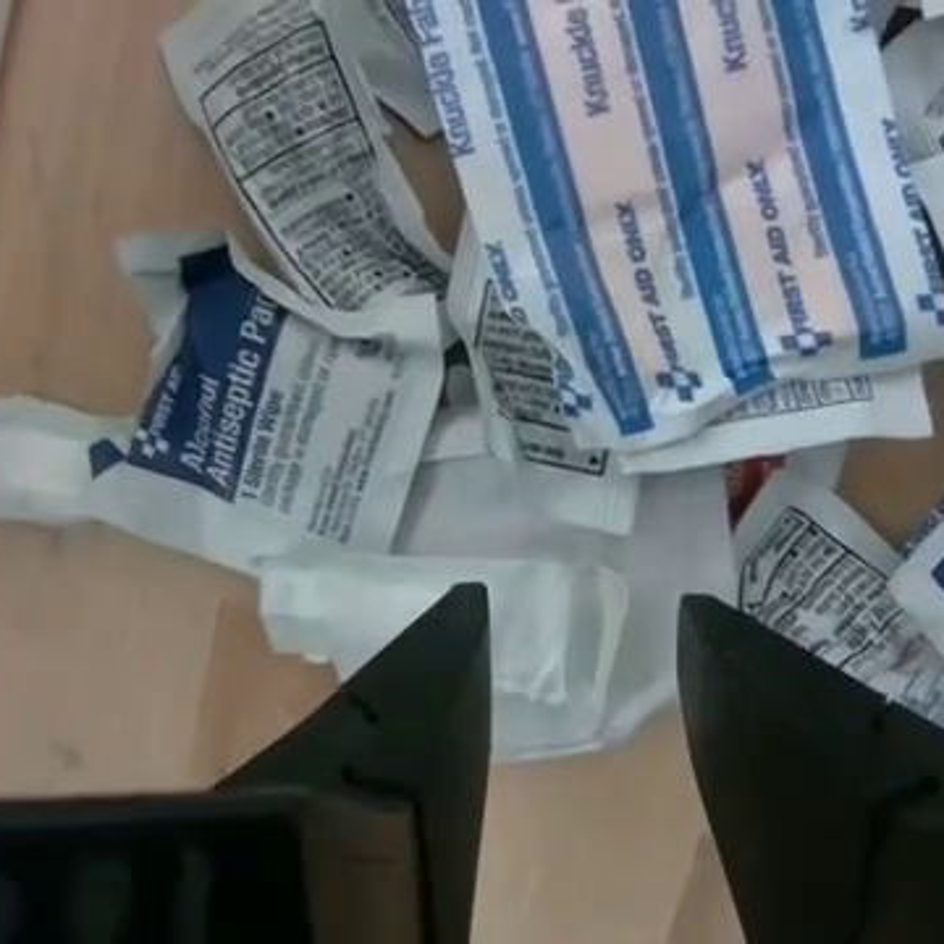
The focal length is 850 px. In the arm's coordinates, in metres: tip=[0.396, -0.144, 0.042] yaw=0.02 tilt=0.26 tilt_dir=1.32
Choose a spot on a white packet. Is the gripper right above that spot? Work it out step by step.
White packet: at (551, 588)
Going straight down, the gripper lands at: (576, 597)
Error right in the picture ≈ -0.003 m
Error up in the picture ≈ 0.001 m
Picture right, in the arm's axes = (cos(yaw), sin(yaw)) = (cos(0.02), sin(0.02)) = (1.000, 0.020)
Picture up, in the arm's axes = (-sin(yaw), cos(yaw)) = (-0.020, 1.000)
Move = error right × picture right + error up × picture up = -0.003 × (1.000, 0.020) + 0.001 × (-0.020, 1.000) = (-0.003, 0.001) m
Goal = tip + move = (0.396, -0.144) + (-0.003, 0.001) = (0.393, -0.143) m
Distance to move = √((-0.003)² + 0.001²) = 0.003 m
Lined up (within 0.02 m)? 0.003 < 0.02, so yes
